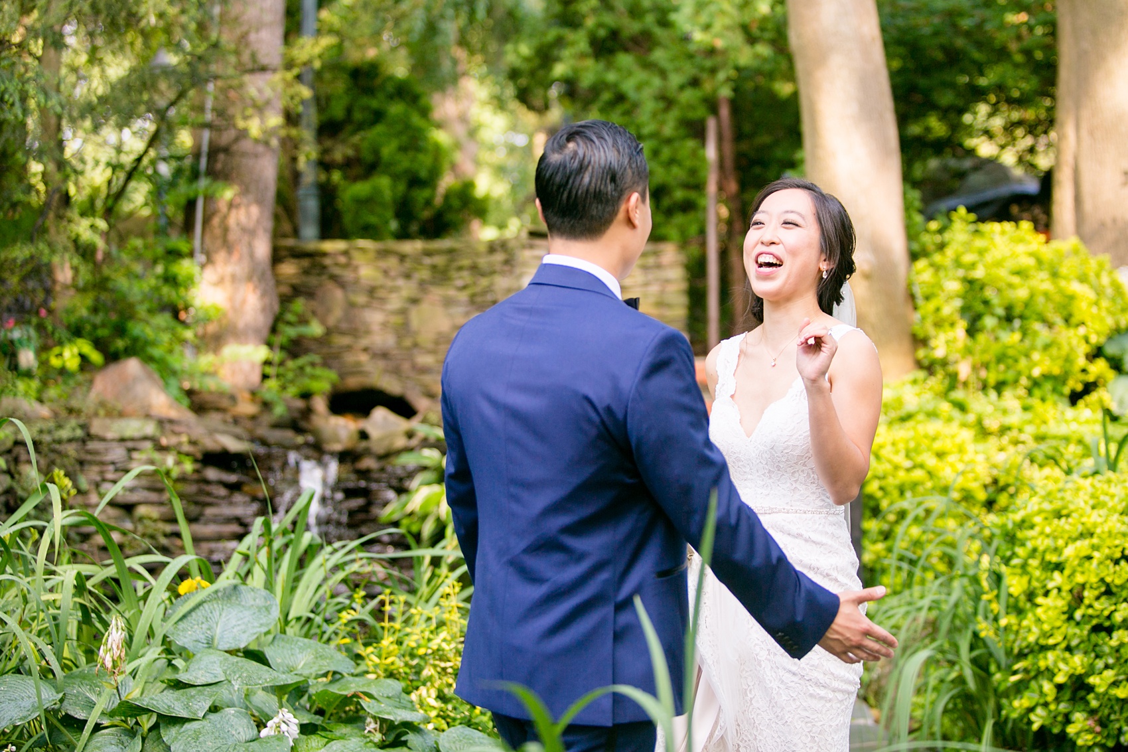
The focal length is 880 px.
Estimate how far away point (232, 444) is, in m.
7.53
